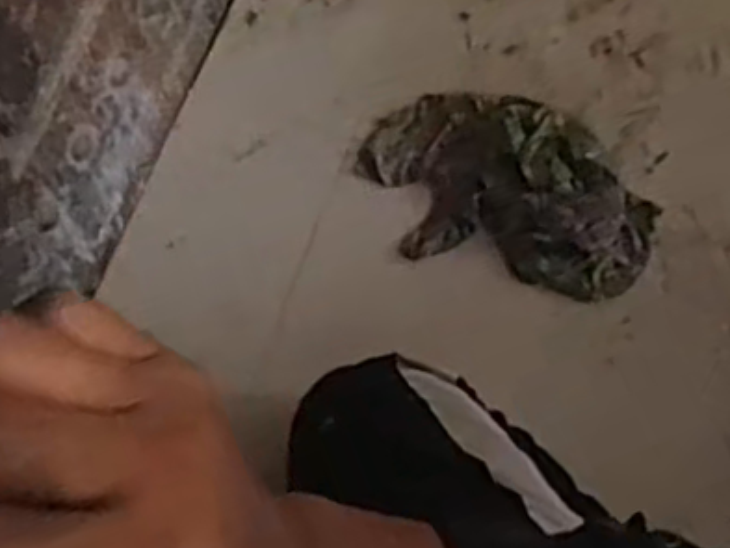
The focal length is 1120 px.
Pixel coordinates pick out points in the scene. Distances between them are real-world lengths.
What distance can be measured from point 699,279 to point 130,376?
2.410 ft

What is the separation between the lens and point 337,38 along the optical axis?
40.83 inches

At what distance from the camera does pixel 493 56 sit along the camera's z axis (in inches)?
40.38

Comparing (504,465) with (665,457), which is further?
(665,457)

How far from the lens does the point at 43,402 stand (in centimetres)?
25.3

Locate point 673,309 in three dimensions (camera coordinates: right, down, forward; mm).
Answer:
(255, 29, 923)

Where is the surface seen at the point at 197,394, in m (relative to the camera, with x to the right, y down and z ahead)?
(-0.041, 0.030, 0.280)

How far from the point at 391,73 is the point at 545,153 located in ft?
0.567

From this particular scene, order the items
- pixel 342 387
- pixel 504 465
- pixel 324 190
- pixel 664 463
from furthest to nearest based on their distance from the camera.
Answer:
pixel 324 190 > pixel 664 463 > pixel 342 387 > pixel 504 465

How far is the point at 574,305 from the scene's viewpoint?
36.61 inches

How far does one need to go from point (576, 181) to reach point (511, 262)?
87 mm

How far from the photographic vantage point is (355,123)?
101.2 centimetres

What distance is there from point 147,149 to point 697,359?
19.87 inches

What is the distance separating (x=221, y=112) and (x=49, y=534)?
82.2 cm

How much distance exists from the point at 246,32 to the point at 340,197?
196mm

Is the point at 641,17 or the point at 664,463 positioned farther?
the point at 641,17

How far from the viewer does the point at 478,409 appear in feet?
2.547

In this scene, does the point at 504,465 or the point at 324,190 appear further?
the point at 324,190

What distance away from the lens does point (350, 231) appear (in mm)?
972

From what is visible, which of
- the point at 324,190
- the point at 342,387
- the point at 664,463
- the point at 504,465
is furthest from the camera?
the point at 324,190

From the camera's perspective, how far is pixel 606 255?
0.927 metres

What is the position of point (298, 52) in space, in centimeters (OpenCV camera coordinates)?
(-6.2, -20.5, 103.9)

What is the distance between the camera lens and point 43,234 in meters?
0.856
